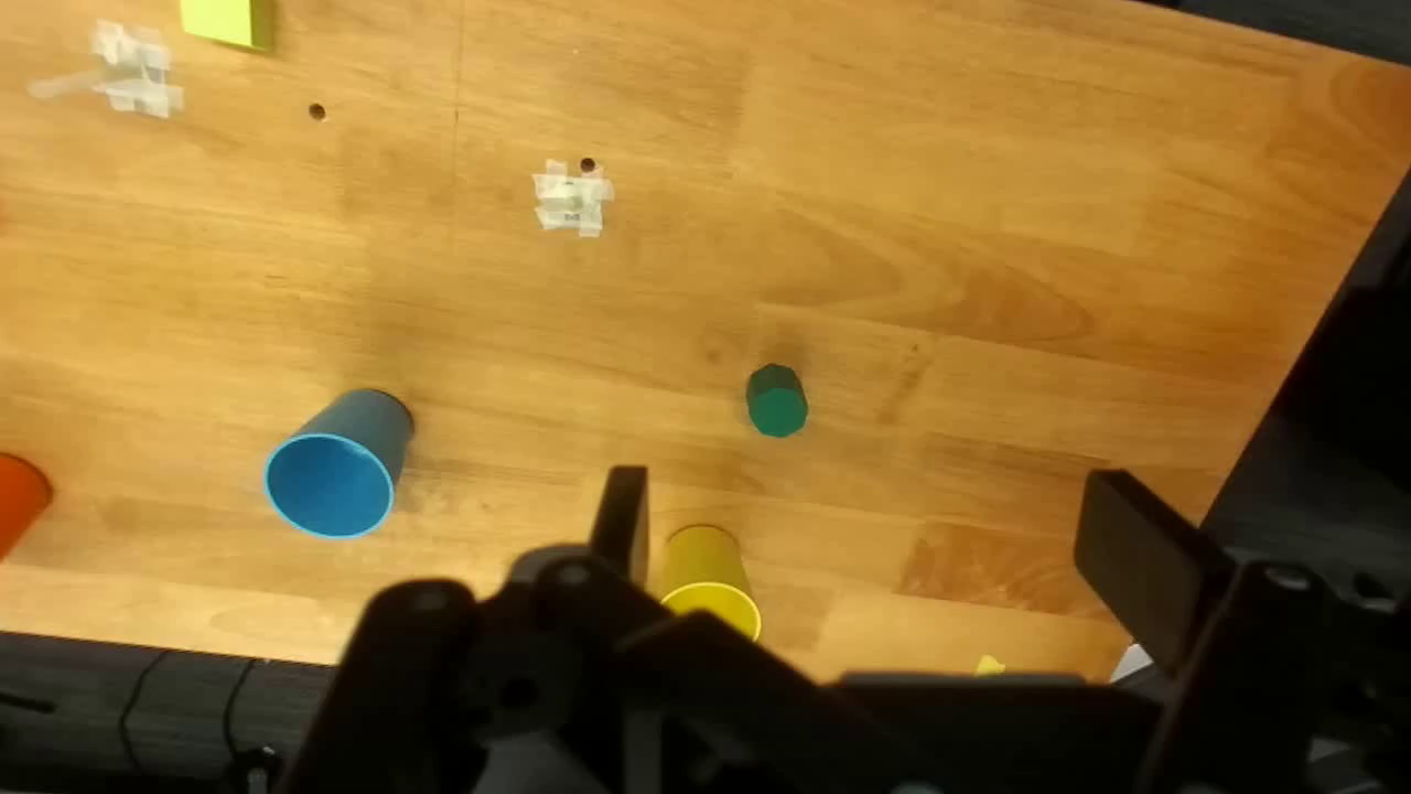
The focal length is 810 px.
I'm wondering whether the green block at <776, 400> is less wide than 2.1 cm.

nope

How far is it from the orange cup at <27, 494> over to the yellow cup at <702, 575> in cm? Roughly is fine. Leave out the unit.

47

